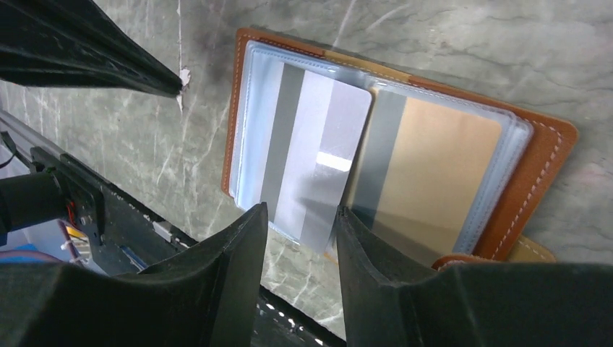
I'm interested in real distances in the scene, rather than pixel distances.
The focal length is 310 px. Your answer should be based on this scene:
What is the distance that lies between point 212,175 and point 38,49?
0.12m

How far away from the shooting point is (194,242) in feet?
0.86

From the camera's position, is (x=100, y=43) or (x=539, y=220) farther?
(x=100, y=43)

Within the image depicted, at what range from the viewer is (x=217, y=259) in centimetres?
8.1

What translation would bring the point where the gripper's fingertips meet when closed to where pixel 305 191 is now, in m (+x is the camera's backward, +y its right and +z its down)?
(-0.014, 0.002, -0.009)

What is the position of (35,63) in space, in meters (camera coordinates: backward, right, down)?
(-0.148, -0.132, -0.051)

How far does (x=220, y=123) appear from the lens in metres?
0.21

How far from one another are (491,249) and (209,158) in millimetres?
178

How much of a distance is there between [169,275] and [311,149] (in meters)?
0.10

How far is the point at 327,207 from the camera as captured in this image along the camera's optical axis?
0.16 metres

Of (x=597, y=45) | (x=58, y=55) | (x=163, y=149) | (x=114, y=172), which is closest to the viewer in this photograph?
(x=597, y=45)

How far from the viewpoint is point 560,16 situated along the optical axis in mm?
99

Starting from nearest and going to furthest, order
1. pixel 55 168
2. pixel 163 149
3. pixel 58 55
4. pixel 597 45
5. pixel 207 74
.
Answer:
pixel 597 45 → pixel 58 55 → pixel 207 74 → pixel 163 149 → pixel 55 168

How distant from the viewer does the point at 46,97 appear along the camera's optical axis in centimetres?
38.8

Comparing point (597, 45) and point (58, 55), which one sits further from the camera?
point (58, 55)

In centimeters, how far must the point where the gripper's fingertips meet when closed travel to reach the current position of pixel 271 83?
6.8

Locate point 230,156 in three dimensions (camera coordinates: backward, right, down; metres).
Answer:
(-0.202, -0.052, -0.010)

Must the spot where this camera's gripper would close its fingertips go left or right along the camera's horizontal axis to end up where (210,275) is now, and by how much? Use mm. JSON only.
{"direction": "left", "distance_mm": 17}

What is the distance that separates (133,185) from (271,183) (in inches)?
7.74

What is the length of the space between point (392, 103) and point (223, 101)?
0.11m

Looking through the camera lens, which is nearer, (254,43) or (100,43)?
(100,43)

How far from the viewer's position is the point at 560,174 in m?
0.11

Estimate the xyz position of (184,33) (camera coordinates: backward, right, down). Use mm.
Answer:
(-207, -85, -92)

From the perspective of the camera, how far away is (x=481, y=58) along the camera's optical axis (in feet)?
0.37

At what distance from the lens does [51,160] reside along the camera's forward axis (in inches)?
16.08

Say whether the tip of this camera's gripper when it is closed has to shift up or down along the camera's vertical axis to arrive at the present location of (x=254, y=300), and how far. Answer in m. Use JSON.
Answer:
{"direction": "down", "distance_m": 0.028}

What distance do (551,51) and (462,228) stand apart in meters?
0.07
